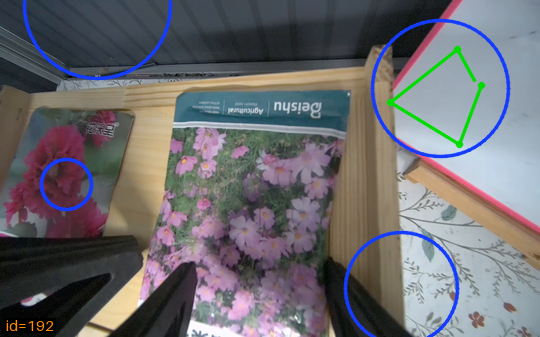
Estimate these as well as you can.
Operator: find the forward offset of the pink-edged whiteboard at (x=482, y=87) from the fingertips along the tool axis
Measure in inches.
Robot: Approx. 4.7 inches.
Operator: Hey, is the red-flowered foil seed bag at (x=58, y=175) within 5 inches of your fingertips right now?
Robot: Nope
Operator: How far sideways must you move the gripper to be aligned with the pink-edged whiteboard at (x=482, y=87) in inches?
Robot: Roughly 7.7 inches to the right.
